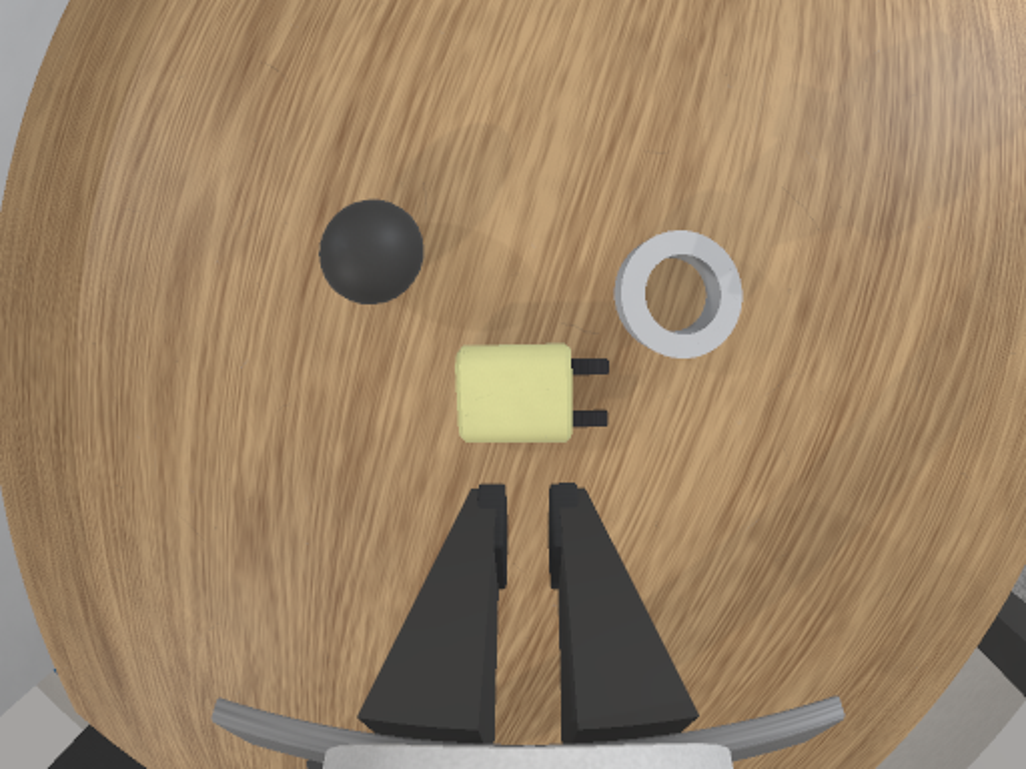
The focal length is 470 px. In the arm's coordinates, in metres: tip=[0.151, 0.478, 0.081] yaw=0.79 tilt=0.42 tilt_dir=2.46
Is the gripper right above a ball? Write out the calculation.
Ball: at (371, 251)
Going straight down, the gripper lands at: (535, 438)
Error right in the picture ≈ -0.056 m
Error up in the picture ≈ 0.075 m
Picture right, in the arm's axes = (cos(yaw), sin(yaw)) = (cos(0.79), sin(0.79)) = (0.704, 0.710)
Picture up, in the arm's axes = (-sin(yaw), cos(yaw)) = (-0.710, 0.704)
Move = error right × picture right + error up × picture up = -0.056 × (0.704, 0.710) + 0.075 × (-0.710, 0.704) = (-0.093, 0.013) m
Target = tip + move = (0.151, 0.478) + (-0.093, 0.013) = (0.058, 0.491) m
Distance to move = √((-0.093)² + 0.013²) = 0.094 m
Lined up (within 0.02 m)? 0.094 ≥ 0.02, so no
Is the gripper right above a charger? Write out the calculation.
Charger: at (522, 393)
Going straight down, the gripper lands at: (535, 438)
Error right in the picture ≈ -0.005 m
Error up in the picture ≈ 0.019 m
Picture right, in the arm's axes = (cos(yaw), sin(yaw)) = (cos(0.79), sin(0.79)) = (0.704, 0.710)
Picture up, in the arm's axes = (-sin(yaw), cos(yaw)) = (-0.710, 0.704)
Move = error right × picture right + error up × picture up = -0.005 × (0.704, 0.710) + 0.019 × (-0.710, 0.704) = (-0.017, 0.010) m
Target = tip + move = (0.151, 0.478) + (-0.017, 0.010) = (0.134, 0.488) m
Distance to move = √((-0.017)² + 0.010²) = 0.01972 m
Lined up (within 0.02 m)? 0.01972 < 0.02, so yes
